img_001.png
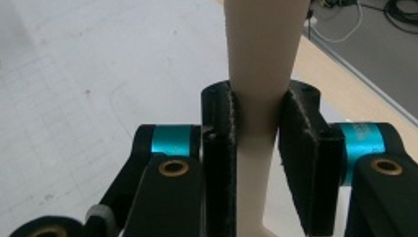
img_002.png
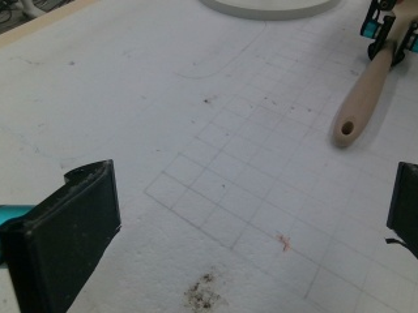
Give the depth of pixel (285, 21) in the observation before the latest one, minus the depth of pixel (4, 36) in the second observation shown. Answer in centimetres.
-26.7
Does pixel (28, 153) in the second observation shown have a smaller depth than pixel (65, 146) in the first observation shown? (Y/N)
Y
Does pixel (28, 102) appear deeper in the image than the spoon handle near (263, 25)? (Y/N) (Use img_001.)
Y
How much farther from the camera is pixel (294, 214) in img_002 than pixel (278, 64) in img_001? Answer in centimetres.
9.5
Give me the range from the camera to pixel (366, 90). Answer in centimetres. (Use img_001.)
49.3
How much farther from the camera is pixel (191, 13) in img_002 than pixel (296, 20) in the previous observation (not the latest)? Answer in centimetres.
28.0
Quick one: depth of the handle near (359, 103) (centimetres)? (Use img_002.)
21.6
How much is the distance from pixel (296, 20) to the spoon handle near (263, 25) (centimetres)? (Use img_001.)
0.7
